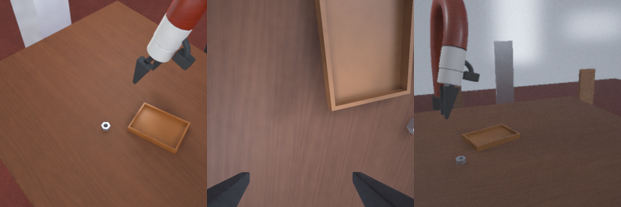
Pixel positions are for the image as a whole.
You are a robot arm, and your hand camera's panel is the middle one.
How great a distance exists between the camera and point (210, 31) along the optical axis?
0.118 meters

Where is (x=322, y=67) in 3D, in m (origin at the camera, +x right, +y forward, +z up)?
(0.013, 0.147, 0.036)

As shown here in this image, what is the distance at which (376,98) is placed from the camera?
154 mm

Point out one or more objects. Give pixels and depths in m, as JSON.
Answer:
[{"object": "tray", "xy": [366, 39], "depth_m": 0.146}]

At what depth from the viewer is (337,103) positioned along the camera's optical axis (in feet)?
0.503

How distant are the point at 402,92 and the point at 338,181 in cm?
13.7

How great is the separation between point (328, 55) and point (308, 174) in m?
0.143

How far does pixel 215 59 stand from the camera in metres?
0.124

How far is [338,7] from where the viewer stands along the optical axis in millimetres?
133

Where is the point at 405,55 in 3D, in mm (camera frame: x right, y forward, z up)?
(99, 154, 49)

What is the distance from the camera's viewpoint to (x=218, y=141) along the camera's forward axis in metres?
0.143

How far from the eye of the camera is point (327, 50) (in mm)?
130

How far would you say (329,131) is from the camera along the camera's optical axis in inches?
6.62
